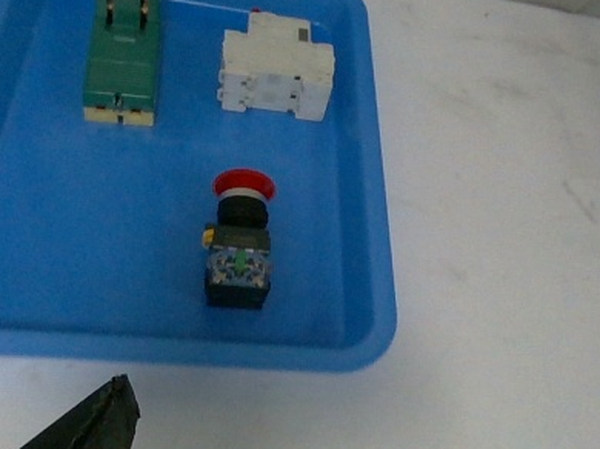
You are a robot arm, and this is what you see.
- farther from camera: the green-and-cream switch block at pixel <123, 40> than the blue tray at pixel <14, 249>? (yes/no)
= Yes
- distance camera the button at pixel <240, 240>
Report lengths in cm.
= 34.4
- Work out how far the white terminal block at pixel <276, 69> is from the camera's viewpoint. Report lengths in cm.
= 41.5
- Tell me the distance from the camera to the point at <226, 108>. Report lengths in cm.
= 43.4
- Checking: how far is the point at <228, 116> from my camera right now? Report lengths in cm.
= 43.4
- Depth reading at the point at <188, 149>? Report lengths in cm.
= 41.3
- How far is the point at <430, 79> from where the picture was taken? Report lengths in cm.
= 50.3
